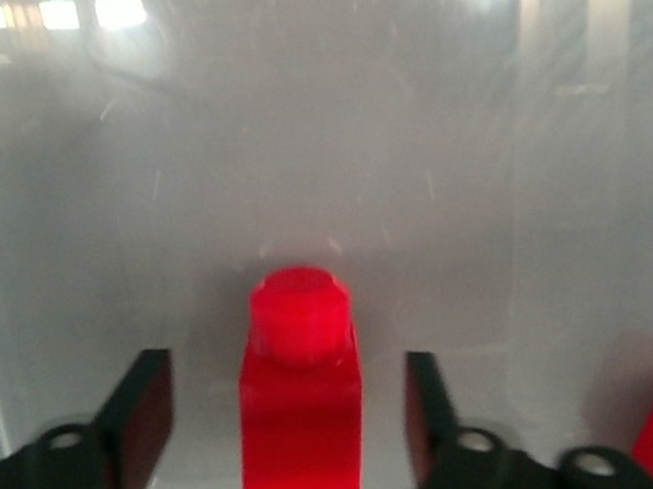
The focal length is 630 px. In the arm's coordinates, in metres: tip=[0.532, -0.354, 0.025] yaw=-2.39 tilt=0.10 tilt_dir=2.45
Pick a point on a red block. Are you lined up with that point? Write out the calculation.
Red block: at (300, 386)
Going straight down, the gripper lands at: (286, 406)
Error right in the picture ≈ 0.004 m
Error up in the picture ≈ 0.010 m
Picture right, in the arm's axes = (cos(yaw), sin(yaw)) = (cos(-2.39), sin(-2.39)) = (-0.731, -0.683)
Picture up, in the arm's axes = (-sin(yaw), cos(yaw)) = (0.683, -0.731)
Move = error right · picture right + error up · picture up = 0.004 · (-0.731, -0.683) + 0.010 · (0.683, -0.731) = (0.004, -0.010) m
Target = tip + move = (0.532, -0.354) + (0.004, -0.010) = (0.536, -0.364) m
Distance to move = √(0.004² + (-0.010)²) = 0.011 m
Lined up (within 0.02 m)? 0.011 < 0.02, so yes
